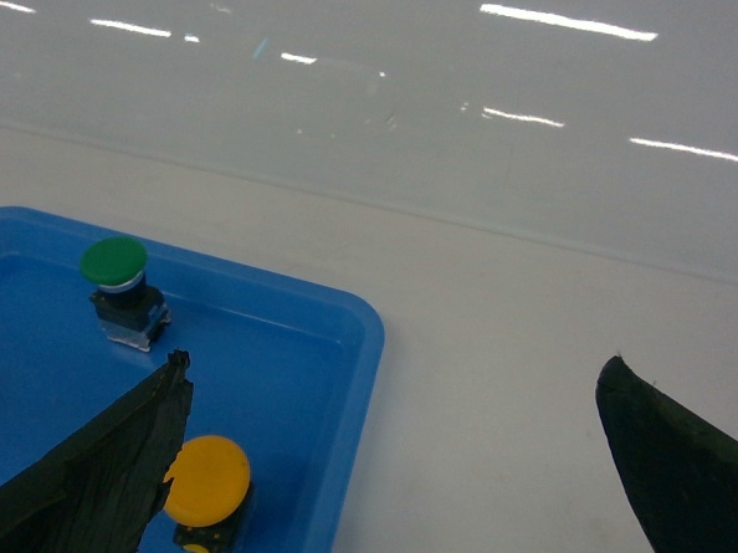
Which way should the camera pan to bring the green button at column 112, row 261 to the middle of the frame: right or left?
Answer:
left
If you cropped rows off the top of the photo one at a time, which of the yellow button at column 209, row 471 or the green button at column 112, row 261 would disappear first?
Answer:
the green button
